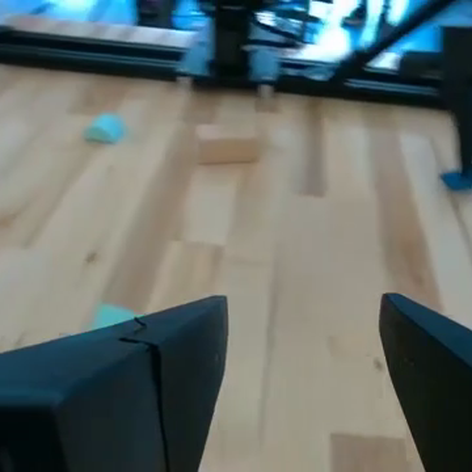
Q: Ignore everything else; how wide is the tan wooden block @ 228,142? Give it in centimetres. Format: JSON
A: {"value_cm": 4.0}
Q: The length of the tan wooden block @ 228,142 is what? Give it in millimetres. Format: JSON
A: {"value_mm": 66}
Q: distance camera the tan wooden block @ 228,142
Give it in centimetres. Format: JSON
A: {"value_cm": 43.3}
